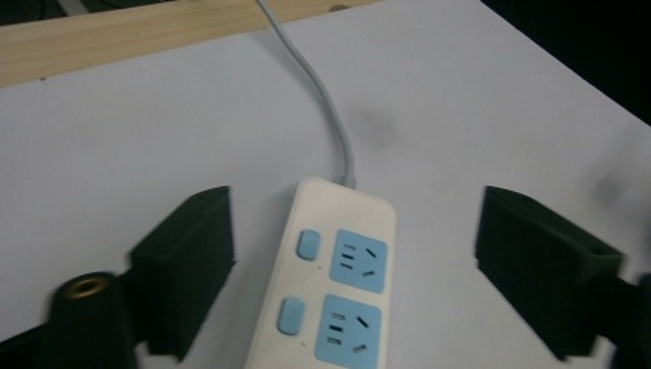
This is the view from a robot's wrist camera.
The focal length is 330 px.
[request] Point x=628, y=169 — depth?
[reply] 39 centimeters
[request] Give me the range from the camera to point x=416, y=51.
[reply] 40 centimeters
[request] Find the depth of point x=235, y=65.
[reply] 30 centimeters
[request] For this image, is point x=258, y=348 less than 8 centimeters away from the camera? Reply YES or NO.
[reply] NO
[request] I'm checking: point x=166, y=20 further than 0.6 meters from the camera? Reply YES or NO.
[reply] NO
